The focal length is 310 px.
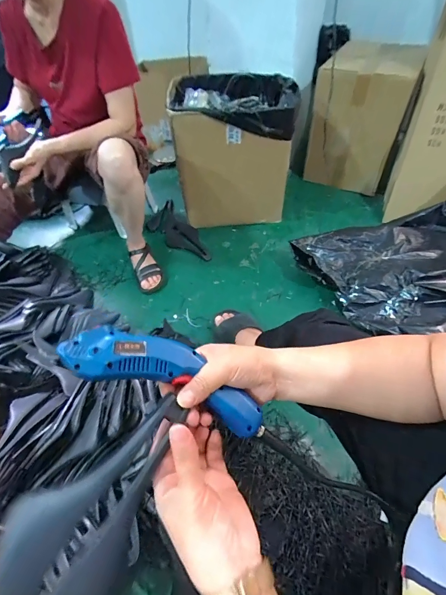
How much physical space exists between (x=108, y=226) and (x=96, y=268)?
7.78 inches

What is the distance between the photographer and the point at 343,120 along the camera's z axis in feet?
3.545

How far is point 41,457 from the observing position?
55.1 centimetres

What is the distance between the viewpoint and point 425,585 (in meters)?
0.236

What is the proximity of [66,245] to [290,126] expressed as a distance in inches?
34.21

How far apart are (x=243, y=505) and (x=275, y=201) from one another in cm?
102.3

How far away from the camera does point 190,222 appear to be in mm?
1178

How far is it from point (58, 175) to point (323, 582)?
1.241 metres

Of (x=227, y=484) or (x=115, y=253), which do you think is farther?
(x=115, y=253)

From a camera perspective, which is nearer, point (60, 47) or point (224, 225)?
point (60, 47)

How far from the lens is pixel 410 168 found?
1058 millimetres

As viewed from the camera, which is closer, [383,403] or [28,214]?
[383,403]

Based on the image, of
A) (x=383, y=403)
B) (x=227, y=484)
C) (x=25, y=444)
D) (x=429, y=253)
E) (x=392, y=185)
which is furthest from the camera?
(x=392, y=185)

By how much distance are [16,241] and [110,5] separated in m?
0.833

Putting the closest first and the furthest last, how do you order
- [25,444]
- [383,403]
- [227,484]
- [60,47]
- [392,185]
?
[227,484], [383,403], [25,444], [60,47], [392,185]

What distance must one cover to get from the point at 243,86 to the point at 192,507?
4.361 ft

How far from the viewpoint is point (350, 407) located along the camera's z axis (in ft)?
1.130

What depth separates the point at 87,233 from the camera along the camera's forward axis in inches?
46.26

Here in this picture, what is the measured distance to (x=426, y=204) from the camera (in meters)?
1.110

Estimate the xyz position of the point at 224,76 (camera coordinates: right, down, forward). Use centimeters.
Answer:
(0.4, -79.6, 111.8)

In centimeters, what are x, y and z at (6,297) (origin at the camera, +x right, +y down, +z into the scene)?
(-59.9, 0.0, 85.7)

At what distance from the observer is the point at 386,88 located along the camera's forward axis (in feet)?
3.153

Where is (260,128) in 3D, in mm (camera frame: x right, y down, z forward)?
(108, -493, 905)
